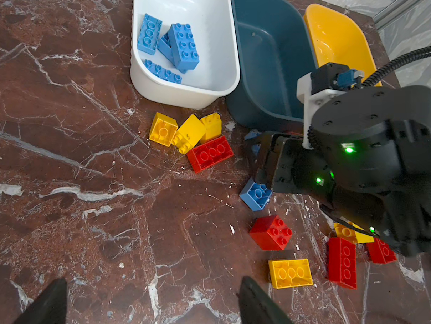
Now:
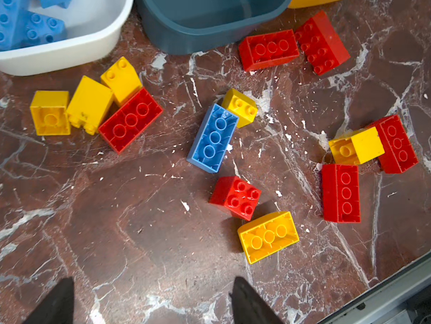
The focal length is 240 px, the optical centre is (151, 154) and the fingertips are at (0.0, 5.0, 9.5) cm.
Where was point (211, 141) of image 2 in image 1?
[260, 187]
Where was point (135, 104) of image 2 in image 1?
[216, 144]
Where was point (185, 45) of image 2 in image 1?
[254, 119]
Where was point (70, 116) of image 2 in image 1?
[178, 133]
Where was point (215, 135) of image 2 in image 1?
[262, 185]
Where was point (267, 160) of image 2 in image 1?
[291, 219]
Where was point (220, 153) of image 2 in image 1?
[265, 197]
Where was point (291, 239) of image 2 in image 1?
[306, 282]
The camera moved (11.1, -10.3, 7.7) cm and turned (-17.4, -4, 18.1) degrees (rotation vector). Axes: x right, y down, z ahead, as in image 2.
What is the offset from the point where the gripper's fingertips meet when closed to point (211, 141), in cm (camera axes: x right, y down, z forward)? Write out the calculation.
In image 1: (260, 187)
Lens distortion: small
Corrected for the turn = (260, 187) rotated by (17.4, 4, -18.1) degrees = (277, 74)
Disparity in y = 74 - 141 = -67 px
Pixels from centre = 74 - 154 = -80 px
Depth = (focal length · move down - pixels from centre · move ahead) / disparity = (240 · (-10.3) - (-80) · 7.7) / (-67) = (-2472 - (-616)) / (-67) = -1856 / (-67) = 27.7 cm
Right of the camera = (x - centre x) · depth / focal length = (211 - 151) · 27.7 / 240 = 6.9 cm
Down from the camera = (y - centre y) · depth / focal length = (141 - 154) · 27.7 / 240 = -1.5 cm
Offset = (right, down, depth) - fingertips = (6.9, -1.5, 27.7) - (0.0, 5.0, 9.5) = (6.9, -6.5, 18.2) cm
Between the fingers? no
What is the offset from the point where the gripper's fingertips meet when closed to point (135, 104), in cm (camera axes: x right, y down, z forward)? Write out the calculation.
In image 1: (216, 144)
Lens distortion: small
Corrected for the turn = (216, 144) rotated by (17.4, 4, -18.1) degrees = (221, 43)
Disparity in x = 221 - 135 = 86 px
Pixels from centre = 221 - 151 = 70 px
Depth = (focal length · move right - pixels from centre · move ahead) / disparity = (240 · 11.1 - 70 · 7.7) / 86 = (2664 - 539) / 86 = 2125 / 86 = 24.7 cm
Right of the camera ≈ -1.7 cm
Down from the camera ≈ -4.8 cm
Offset = (right, down, depth) - fingertips = (-1.7, -4.8, 24.7) - (0.0, 5.0, 9.5) = (-1.7, -9.8, 15.2) cm
Between the fingers? no
